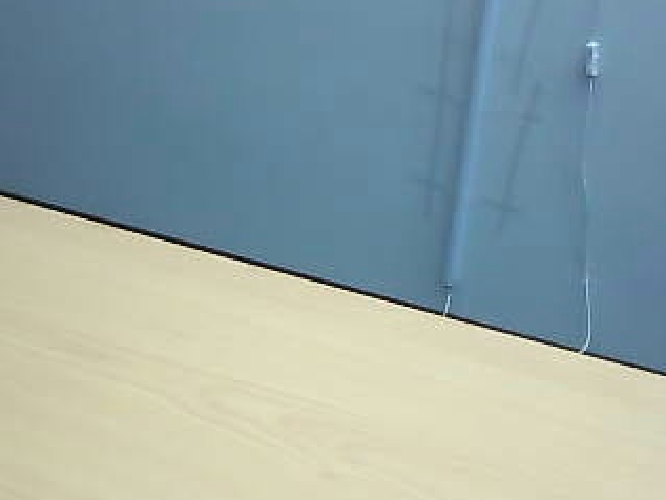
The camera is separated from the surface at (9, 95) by 8.1 feet.
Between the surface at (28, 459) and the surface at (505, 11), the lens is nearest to the surface at (28, 459).
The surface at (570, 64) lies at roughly 6.2 feet from the camera.
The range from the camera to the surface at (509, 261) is 7.0 feet.
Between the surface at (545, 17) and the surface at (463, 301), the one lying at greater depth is the surface at (463, 301).
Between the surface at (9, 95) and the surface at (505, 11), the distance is 4.2 feet.
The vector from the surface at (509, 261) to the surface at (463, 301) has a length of 0.5 feet.
